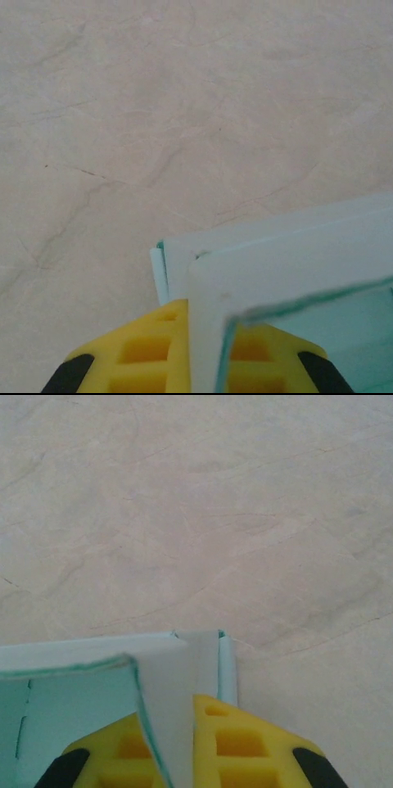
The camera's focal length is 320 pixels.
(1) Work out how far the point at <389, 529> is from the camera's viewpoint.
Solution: 22.1cm
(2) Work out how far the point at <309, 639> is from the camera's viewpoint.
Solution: 20.4cm
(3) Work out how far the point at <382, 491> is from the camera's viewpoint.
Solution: 23.1cm
